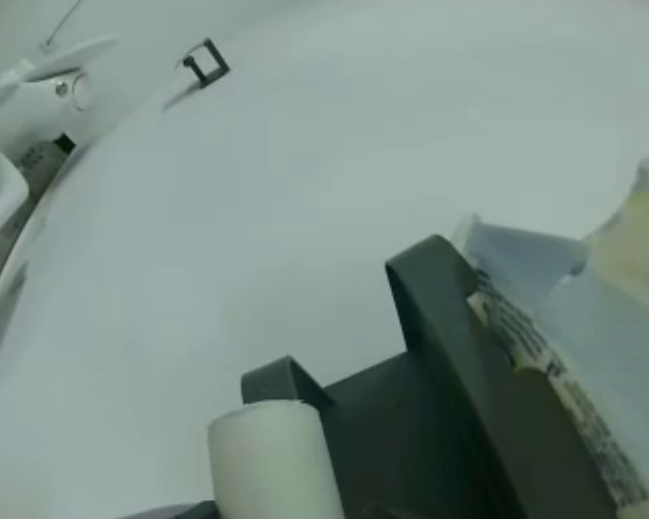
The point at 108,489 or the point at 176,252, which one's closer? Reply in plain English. The point at 108,489.
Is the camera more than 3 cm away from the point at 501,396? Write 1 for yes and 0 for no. 1
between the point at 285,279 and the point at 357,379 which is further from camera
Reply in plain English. The point at 285,279 is more distant.
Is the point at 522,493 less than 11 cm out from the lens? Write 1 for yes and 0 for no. 1
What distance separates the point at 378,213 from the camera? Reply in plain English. Depth: 26.5 cm.
